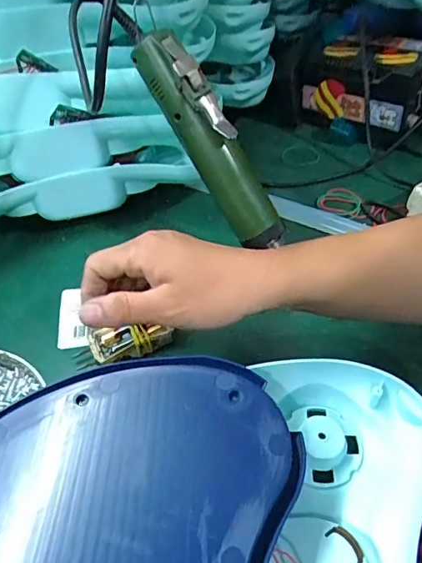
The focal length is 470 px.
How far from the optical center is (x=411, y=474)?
27.5 centimetres

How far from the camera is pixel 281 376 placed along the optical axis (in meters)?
0.319

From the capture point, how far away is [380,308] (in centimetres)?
32.9

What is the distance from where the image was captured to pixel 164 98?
378mm

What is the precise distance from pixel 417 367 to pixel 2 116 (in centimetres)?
41.1

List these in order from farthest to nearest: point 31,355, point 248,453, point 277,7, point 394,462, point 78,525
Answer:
point 277,7 → point 31,355 → point 394,462 → point 248,453 → point 78,525

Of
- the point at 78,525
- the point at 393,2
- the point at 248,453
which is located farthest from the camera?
the point at 393,2

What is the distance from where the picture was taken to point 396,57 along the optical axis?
521mm

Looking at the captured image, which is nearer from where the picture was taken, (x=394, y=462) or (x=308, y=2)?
(x=394, y=462)

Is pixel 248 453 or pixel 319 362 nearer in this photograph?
pixel 248 453

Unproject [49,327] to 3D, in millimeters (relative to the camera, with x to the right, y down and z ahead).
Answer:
(-146, 42, 428)

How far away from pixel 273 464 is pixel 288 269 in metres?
0.116

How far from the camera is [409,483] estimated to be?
27.3 centimetres

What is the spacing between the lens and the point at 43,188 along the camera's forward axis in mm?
460

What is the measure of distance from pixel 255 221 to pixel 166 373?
0.163 m

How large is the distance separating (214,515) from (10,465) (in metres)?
0.116

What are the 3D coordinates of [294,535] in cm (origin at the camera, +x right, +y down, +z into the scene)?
(4.8, 14.5, 26.7)

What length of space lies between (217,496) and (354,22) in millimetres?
525

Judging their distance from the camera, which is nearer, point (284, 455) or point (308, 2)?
point (284, 455)

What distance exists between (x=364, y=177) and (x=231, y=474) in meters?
0.398

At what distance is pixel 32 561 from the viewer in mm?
224

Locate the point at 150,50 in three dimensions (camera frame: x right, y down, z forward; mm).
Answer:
(-45, -172, 360)

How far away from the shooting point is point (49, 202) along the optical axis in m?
0.471
